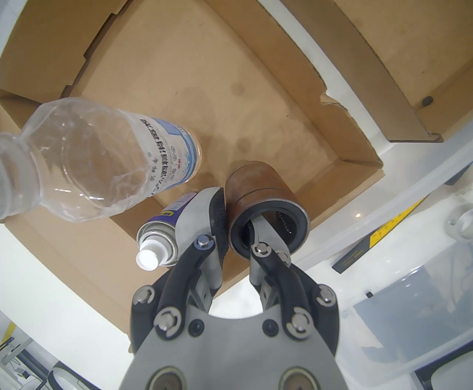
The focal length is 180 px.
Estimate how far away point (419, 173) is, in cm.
19.0
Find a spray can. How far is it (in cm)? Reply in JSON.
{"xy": [159, 239], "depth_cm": 13.2}
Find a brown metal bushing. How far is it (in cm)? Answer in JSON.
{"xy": [263, 201], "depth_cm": 11.0}
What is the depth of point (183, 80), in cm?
18.9
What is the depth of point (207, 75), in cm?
18.5
